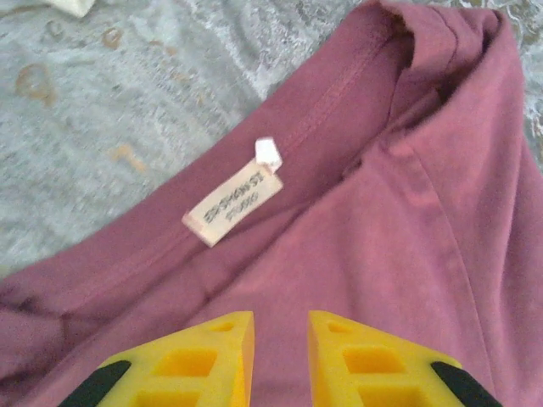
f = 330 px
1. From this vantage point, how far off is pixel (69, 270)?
I'd say 13.0 cm.
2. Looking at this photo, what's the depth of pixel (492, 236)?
Approximately 16.3 cm.
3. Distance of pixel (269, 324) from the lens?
Approximately 14.4 cm.
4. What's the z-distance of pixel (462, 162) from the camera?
Roughly 15.3 cm from the viewpoint.
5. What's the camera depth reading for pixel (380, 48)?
15.1 cm, roughly.
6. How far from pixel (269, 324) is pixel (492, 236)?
Estimated: 11.7 cm.
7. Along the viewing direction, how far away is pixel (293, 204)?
The camera is 14.6 cm from pixel (293, 204).
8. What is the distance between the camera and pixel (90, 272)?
Roughly 13.1 cm.
